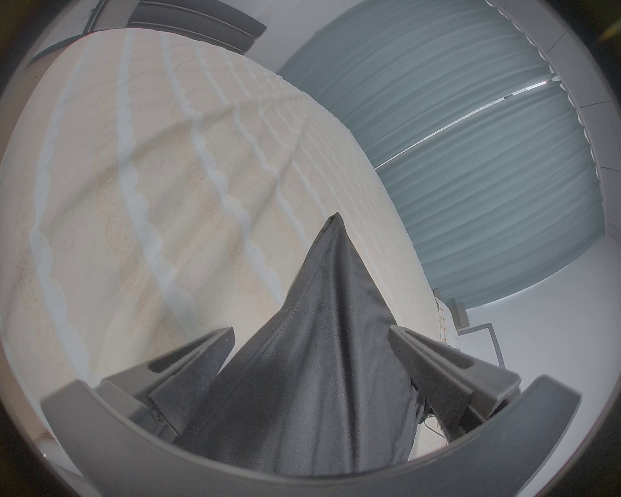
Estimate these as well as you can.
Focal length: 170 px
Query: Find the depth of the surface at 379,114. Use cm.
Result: 113.3
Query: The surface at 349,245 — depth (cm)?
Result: 25.9
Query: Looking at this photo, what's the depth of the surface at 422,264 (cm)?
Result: 142.0
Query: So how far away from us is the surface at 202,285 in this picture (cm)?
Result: 10.0
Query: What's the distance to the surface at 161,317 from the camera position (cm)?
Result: 7.4
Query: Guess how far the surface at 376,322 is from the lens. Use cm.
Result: 24.3
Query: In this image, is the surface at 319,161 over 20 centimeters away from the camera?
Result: yes
